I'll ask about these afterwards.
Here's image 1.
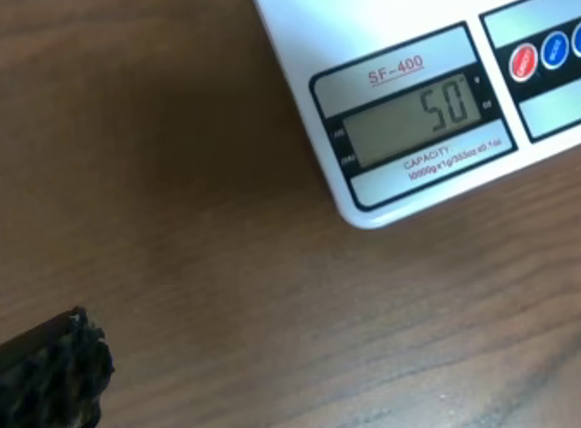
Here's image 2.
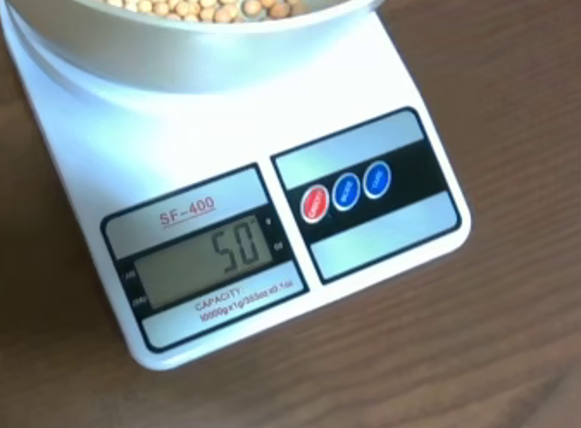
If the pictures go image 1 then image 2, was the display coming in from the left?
no
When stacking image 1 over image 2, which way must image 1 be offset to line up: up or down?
down
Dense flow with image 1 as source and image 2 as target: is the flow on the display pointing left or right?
left
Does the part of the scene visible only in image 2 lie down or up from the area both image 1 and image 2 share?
up
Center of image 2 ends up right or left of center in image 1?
right
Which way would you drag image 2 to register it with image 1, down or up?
up
